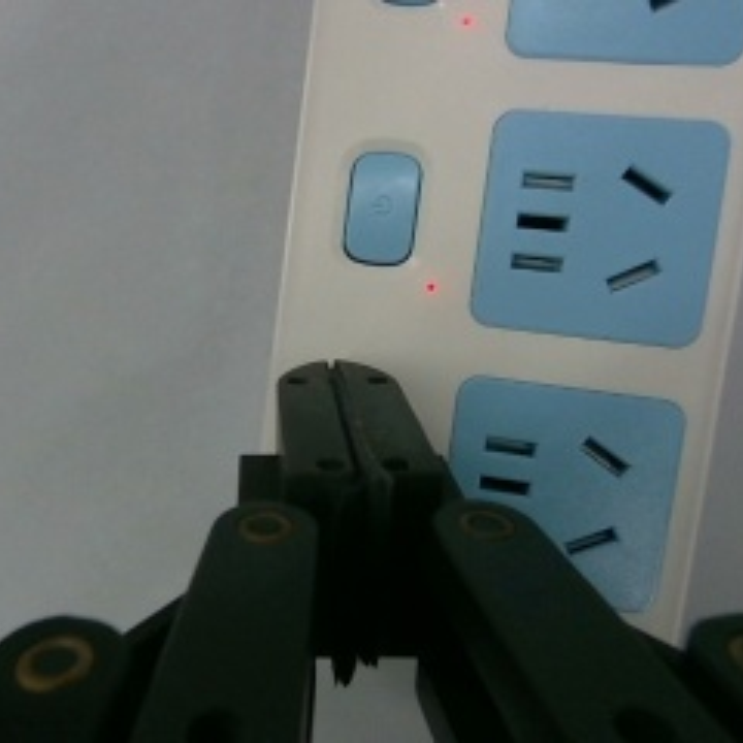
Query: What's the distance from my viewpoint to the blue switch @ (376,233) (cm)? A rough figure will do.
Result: 11 centimeters
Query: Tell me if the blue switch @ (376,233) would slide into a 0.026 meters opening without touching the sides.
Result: yes
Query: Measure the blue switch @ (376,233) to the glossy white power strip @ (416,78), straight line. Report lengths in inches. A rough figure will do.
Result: 1 inch
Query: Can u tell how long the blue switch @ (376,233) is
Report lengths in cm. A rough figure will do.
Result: 2 centimeters
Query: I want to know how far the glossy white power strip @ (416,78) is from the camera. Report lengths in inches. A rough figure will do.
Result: 4 inches
